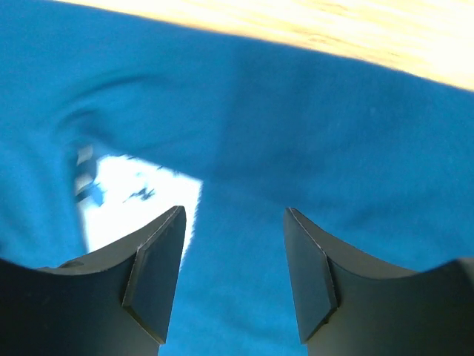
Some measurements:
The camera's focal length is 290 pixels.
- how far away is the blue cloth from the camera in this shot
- 18.0 cm
